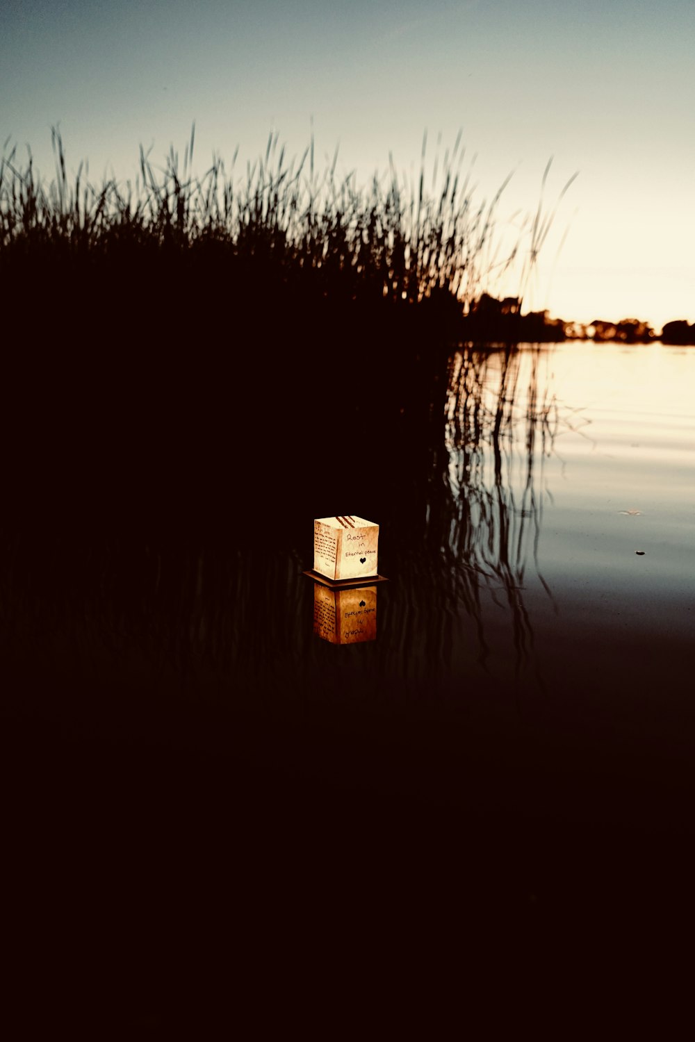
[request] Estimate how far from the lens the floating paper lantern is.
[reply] Looks like 3.8 m.
